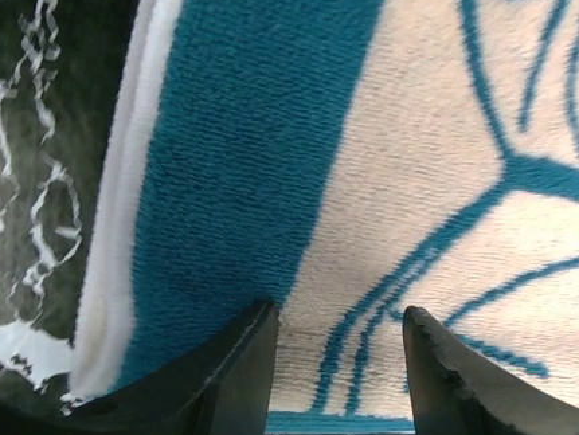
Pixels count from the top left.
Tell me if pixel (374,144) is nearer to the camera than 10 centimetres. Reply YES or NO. NO
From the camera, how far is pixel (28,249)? 14.2 centimetres
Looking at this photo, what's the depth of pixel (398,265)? 15.6 centimetres
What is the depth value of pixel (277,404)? 15.4 centimetres
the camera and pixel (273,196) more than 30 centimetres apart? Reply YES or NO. NO
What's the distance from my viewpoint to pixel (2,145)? 13.5 centimetres
